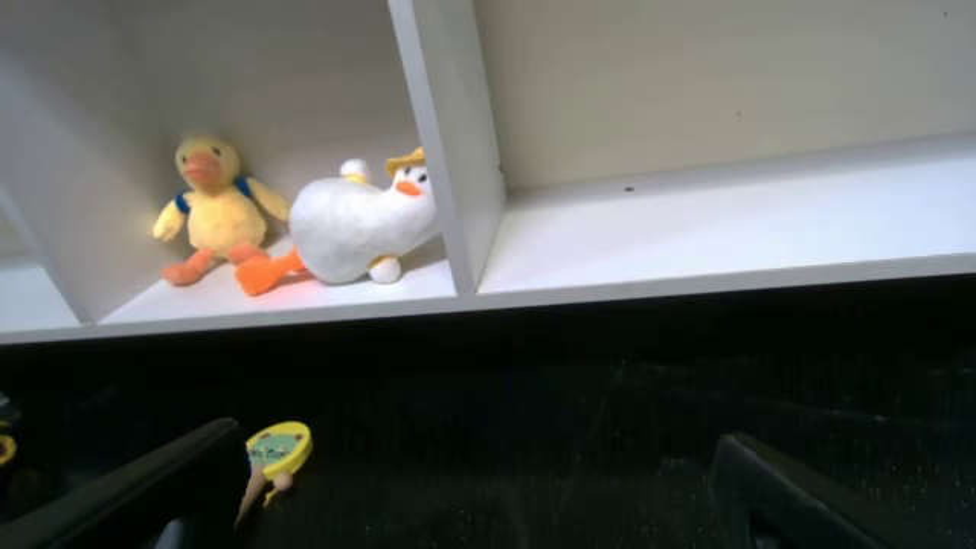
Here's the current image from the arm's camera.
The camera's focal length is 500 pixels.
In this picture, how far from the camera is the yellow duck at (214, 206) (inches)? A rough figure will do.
Roughly 17 in.
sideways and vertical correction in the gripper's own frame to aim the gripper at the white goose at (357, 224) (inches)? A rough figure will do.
4 in left, then 2 in down.
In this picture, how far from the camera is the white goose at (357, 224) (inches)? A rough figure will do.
Roughly 13 in.
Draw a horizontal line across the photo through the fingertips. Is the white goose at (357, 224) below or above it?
Above.
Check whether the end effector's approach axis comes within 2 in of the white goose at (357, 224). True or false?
False.
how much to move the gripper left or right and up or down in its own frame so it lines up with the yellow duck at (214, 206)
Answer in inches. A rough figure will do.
10 in left, then 3 in down.
